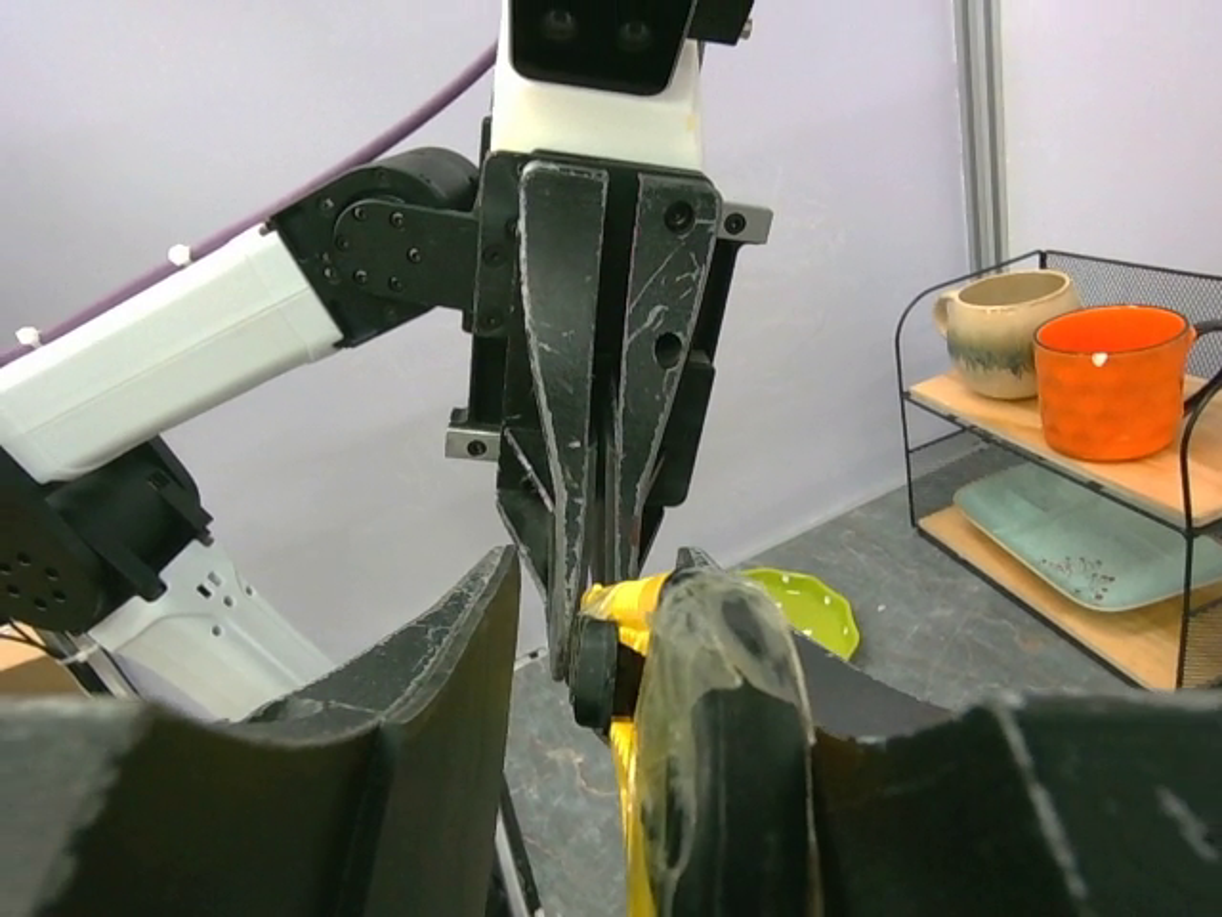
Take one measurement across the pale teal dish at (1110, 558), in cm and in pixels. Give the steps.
Physical size ≈ 20.7 cm
Opposite edges: (963, 488), (1181, 593)
Apparent size = √((1181 - 963)² + (593 - 488)²) = 242 px
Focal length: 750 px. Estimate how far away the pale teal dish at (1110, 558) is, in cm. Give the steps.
Distance = focal length × physical size / apparent size = 750 × 20.7 / 242 = 64.2 cm
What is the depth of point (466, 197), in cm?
28.8
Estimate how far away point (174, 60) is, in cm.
56.7
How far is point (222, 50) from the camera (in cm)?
57.5
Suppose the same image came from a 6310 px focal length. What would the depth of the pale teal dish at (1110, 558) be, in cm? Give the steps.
Distance = focal length × physical size / apparent size = 6310 × 20.7 / 242 = 539.7 cm
